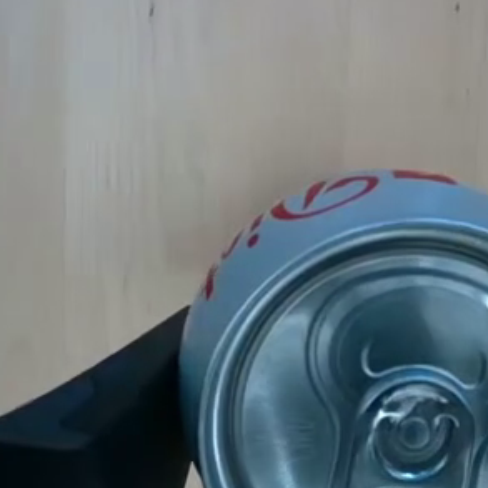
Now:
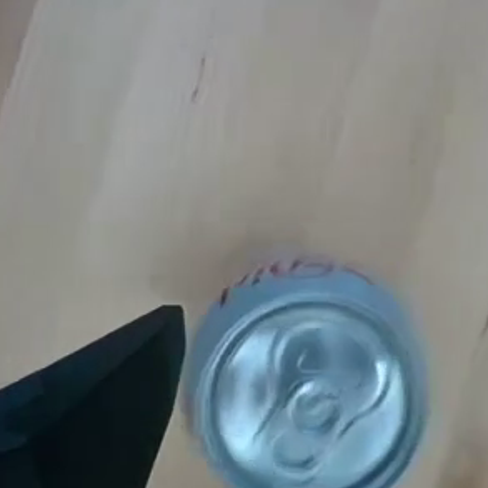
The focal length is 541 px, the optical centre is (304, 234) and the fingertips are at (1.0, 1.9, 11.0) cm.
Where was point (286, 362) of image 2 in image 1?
[341, 366]
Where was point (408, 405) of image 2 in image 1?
out of view
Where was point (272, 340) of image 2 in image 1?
[305, 333]
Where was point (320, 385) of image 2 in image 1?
[414, 392]
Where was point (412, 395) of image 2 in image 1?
out of view
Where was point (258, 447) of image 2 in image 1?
out of view
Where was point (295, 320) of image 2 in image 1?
[338, 285]
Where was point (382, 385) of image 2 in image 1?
out of view
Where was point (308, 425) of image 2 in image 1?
[413, 463]
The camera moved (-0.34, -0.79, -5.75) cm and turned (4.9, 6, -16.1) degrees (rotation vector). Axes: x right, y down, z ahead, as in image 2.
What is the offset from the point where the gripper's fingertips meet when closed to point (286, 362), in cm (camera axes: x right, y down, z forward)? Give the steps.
In image 1: (341, 366)
Lens distortion: small
Without the rotation = (341, 366) rotated by (-4.9, -6, 16.1) degrees = (240, 413)
Disparity in y = 413 − 362 = 51 px
Pixels from centre = 413 − 234 = 179 px
Depth = (focal length × move down − pixels from centre × move ahead) ÷ disparity = (541 × (-0.79) − 179 × (-5.75)) ÷ 51 = (-427.39 − (-1029.25)) ÷ 51 = 601.86 ÷ 51 = 11.8 cm
Right of the camera = (x − centre x) × depth ÷ focal length = (286 − 304) × 11.8 ÷ 541 = -0.4 cm
Down from the camera = (y − centre y) × depth ÷ focal length = (362 − 234) × 11.8 ÷ 541 = 2.8 cm
From the fingertips = (right, down, depth) − fingertips = (-0.4, 2.8, 11.8) − (1.0, 1.9, 11.0) = (-1.4, 0.9, 0.8) cm
Would closing now pinch that exact spot? maybe
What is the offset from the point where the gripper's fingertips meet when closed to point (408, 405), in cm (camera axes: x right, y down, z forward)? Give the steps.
In image 1: out of view, so can't triangulate
Depth by eye ≈ 12.5 cm
Right of the camera = (x − centre x) × depth ÷ focal length = (408 − 304) × 12.5 ÷ 541 = 2.4 cm
Down from the camera = (y − centre y) × depth ÷ focal length = (405 − 234) × 12.5 ÷ 541 = 4.0 cm
From the fingertips = (right, down, depth) − fingertips = (2.4, 4.0, 12.5) − (1.0, 1.9, 11.0) = (1.4, 2.1, 1.5) cm
Would closing now pinch that exact spot? no
